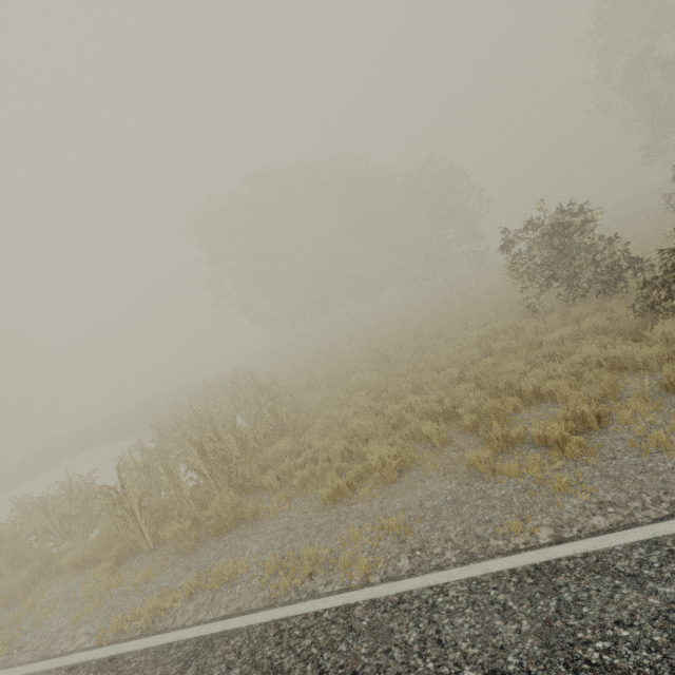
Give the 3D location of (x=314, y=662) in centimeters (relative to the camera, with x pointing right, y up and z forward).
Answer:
(-23, -329, 341)

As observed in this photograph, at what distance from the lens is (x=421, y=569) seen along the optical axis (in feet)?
13.7

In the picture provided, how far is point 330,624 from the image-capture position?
377 cm

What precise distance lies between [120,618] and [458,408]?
7.38 metres

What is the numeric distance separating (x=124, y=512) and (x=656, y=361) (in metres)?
11.1

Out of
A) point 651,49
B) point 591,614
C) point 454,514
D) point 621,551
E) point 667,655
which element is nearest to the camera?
point 667,655

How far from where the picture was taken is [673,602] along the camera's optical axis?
9.05ft

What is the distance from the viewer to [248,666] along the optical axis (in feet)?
12.0

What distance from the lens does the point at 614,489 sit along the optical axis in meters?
4.23

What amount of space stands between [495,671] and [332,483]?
377cm

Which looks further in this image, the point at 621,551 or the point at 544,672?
the point at 621,551

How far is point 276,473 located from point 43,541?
844 centimetres

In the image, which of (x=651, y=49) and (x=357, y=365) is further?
(x=651, y=49)

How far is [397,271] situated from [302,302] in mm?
10497

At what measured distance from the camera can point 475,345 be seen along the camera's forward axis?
1171cm

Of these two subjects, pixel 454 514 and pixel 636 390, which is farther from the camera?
pixel 636 390

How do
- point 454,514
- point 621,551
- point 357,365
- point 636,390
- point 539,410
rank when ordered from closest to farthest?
point 621,551 < point 454,514 < point 636,390 < point 539,410 < point 357,365

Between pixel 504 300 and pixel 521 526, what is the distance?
14.5 meters

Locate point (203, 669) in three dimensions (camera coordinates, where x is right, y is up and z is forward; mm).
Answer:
(-1528, -3768, 3834)

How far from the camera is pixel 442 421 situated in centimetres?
805

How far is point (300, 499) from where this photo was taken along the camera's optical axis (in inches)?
269
